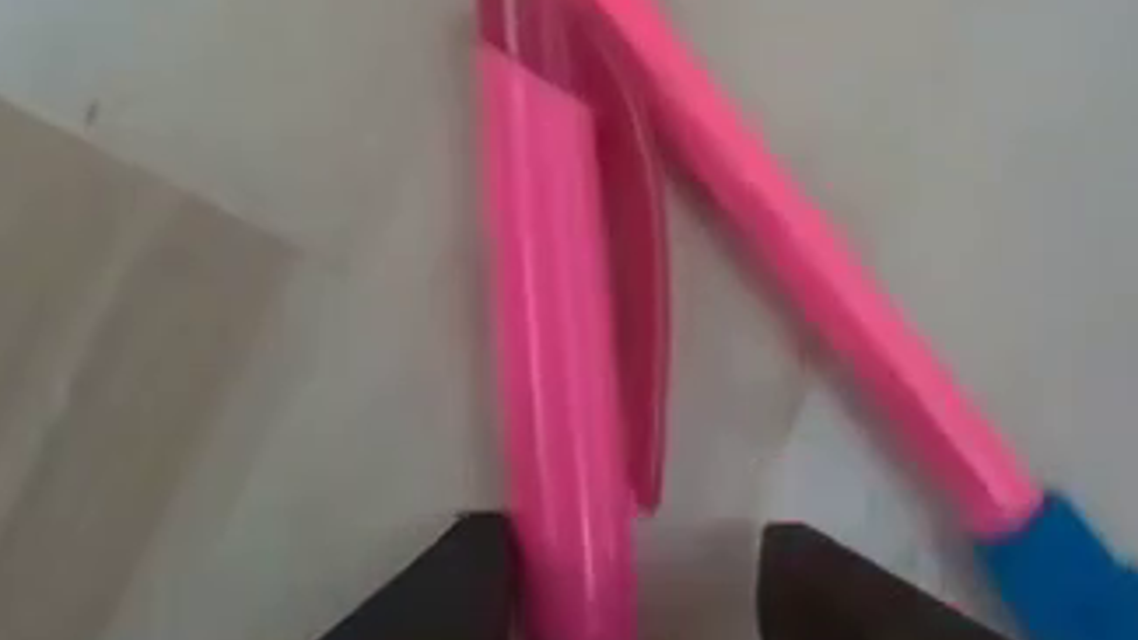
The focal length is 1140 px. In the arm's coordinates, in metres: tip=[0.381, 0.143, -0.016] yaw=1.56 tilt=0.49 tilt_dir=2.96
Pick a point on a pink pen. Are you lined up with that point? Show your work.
Pink pen: at (583, 470)
Going straight down, the gripper lands at: (637, 568)
Gap right in the image ≈ -0.007 m
Gap up in the image ≈ 0.009 m
Image right, in the arm's axes = (cos(yaw), sin(yaw)) = (cos(1.56), sin(1.56)) = (0.011, 1.000)
Image up, in the arm's axes = (-sin(yaw), cos(yaw)) = (-1.000, 0.011)
Move = gap right × image right + gap up × image up = -0.007 × (0.011, 1.000) + 0.009 × (-1.000, 0.011) = (-0.009, -0.007) m
Goal = tip + move = (0.381, 0.143) + (-0.009, -0.007) = (0.372, 0.136) m
Length of the move = √((-0.009)² + (-0.007)²) = 0.011 m
Lined up (within 0.02 m)? 0.011 < 0.02, so yes
